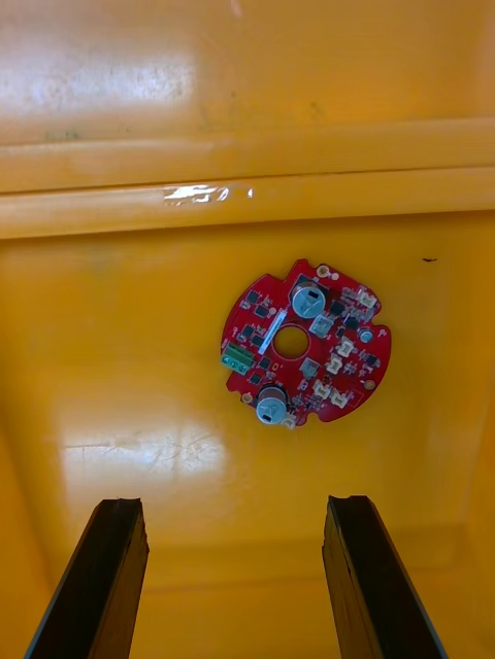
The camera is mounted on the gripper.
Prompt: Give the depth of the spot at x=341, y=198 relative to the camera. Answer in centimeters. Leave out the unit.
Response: 14.2

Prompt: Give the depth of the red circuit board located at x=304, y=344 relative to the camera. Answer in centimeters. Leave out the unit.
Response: 22.9

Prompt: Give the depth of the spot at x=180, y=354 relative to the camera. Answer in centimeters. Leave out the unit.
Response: 23.3

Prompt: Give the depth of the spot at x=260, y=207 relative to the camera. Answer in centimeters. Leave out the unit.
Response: 14.3

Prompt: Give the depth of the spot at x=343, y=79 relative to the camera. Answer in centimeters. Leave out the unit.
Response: 18.6

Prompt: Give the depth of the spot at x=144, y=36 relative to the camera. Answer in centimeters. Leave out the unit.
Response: 17.8

